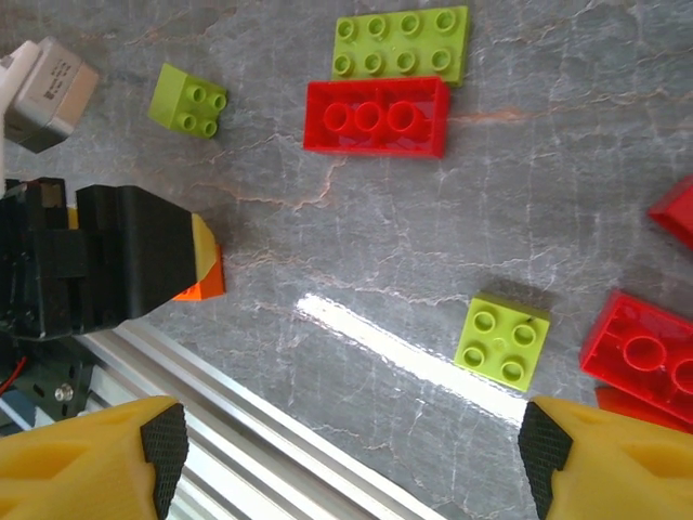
(1) To place the loose small yellow-green brick at x=501, y=341 at the horizontal centre of the image, should we move it left or right?
Solution: left
(2) In the camera image, which side of the long red brick at x=376, y=116 is the hand on: right or left?
Solution: left
(3) To be placed on the long red brick at x=376, y=116, does the loose small yellow-green brick at x=501, y=341 have to go down or up in the frame?
Solution: up
(4) Is the gripper's fingertip position short of the long red brick at x=376, y=116 after moving 200mm forward?
Solution: no
